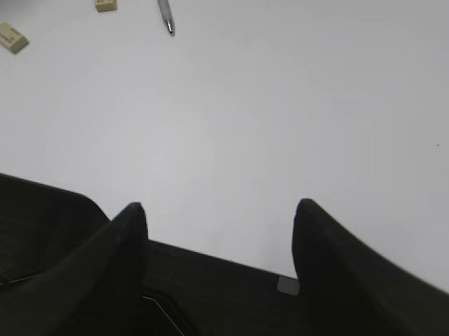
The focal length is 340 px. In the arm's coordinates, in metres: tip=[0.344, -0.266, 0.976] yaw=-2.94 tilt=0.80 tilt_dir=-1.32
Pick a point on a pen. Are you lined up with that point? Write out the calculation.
Pen: at (164, 13)
Where the gripper would land if lowered vertically: (229, 263)
Gap right in the image ≈ -0.068 m
Gap up in the image ≈ 0.270 m
Image right, in the arm's axes = (cos(yaw), sin(yaw)) = (cos(-2.94), sin(-2.94)) = (-0.980, -0.200)
Image up, in the arm's axes = (-sin(yaw), cos(yaw)) = (0.200, -0.980)
Move = gap right * image right + gap up * image up = -0.068 * (-0.980, -0.200) + 0.270 * (0.200, -0.980) = (0.121, -0.251) m
Target = tip + move = (0.344, -0.266) + (0.121, -0.251) = (0.465, -0.517) m
Distance to move = sqrt(0.121^2 + (-0.251)^2) = 0.279 m
Lined up (within 0.02 m)? 0.279 >= 0.02, so no
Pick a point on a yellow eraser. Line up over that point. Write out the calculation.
Yellow eraser: at (12, 40)
Where the gripper would land if lowered vertically: (229, 263)
Gap right in the image ≈ -0.226 m
Gap up in the image ≈ 0.230 m
Image right, in the arm's axes = (cos(yaw), sin(yaw)) = (cos(-2.94), sin(-2.94)) = (-0.980, -0.200)
Image up, in the arm's axes = (-sin(yaw), cos(yaw)) = (0.200, -0.980)
Move = gap right * image right + gap up * image up = -0.226 * (-0.980, -0.200) + 0.230 * (0.200, -0.980) = (0.267, -0.180) m
Target = tip + move = (0.344, -0.266) + (0.267, -0.180) = (0.611, -0.446) m
Distance to move = sqrt(0.267^2 + (-0.180)^2) = 0.322 m
Lined up before moving (within 0.02 m)? 0.322 >= 0.02, so no
